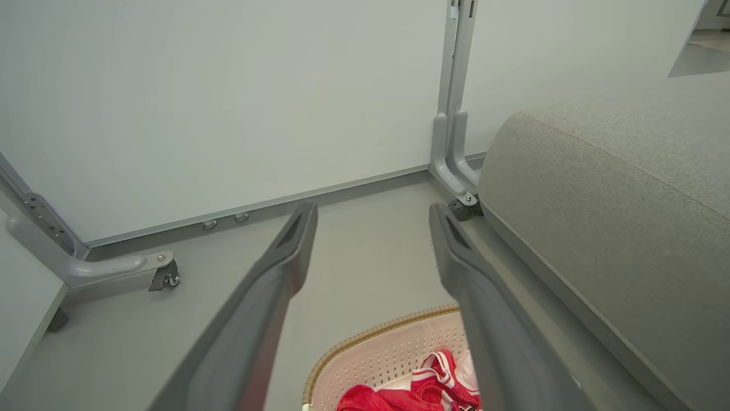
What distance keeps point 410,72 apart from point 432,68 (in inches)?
2.39

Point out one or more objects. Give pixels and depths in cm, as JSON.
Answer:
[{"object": "white partition wall", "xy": [228, 114], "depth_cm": 59.5}, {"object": "seat", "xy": [616, 206], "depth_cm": 37.0}, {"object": "basket", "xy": [377, 359], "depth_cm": 41.4}]

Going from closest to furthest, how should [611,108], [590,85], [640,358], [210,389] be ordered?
[210,389] < [640,358] < [611,108] < [590,85]

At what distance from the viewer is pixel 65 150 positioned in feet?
1.72

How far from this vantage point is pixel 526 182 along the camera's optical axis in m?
0.51

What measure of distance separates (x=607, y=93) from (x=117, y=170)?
3.262 feet

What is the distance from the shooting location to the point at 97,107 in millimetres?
506

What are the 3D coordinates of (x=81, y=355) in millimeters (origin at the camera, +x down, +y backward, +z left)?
(312, -508, 556)

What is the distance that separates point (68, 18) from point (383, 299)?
0.75m

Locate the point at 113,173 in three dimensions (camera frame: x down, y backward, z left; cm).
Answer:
(-5.0, -58.0, 54.0)

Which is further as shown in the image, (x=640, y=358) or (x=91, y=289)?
(x=91, y=289)

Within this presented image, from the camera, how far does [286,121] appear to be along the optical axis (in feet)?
2.11

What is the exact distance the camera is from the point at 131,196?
0.62 meters

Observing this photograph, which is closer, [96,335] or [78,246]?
[96,335]

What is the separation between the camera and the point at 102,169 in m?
0.57

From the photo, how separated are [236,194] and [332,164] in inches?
10.06

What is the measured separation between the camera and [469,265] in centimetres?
7.5

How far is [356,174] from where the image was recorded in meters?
0.79
